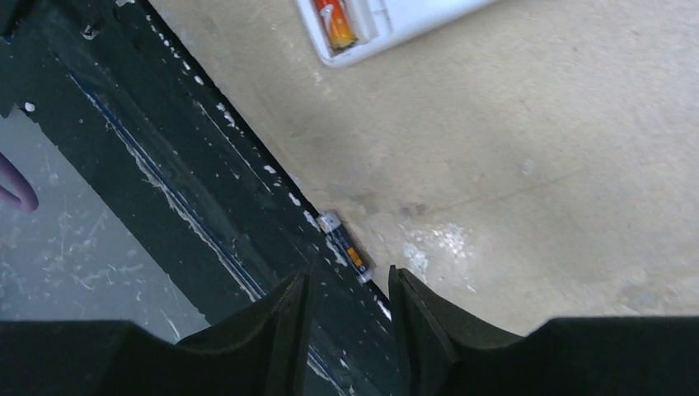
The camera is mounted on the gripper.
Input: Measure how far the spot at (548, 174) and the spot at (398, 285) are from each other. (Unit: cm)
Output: 8.5 centimeters
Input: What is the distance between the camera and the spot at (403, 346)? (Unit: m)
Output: 0.111 meters
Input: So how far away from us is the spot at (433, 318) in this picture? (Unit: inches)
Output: 3.3 inches
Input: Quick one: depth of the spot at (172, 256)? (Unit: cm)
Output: 22.4 centimeters
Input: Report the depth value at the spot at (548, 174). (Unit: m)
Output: 0.154 meters
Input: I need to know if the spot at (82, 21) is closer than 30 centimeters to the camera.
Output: yes
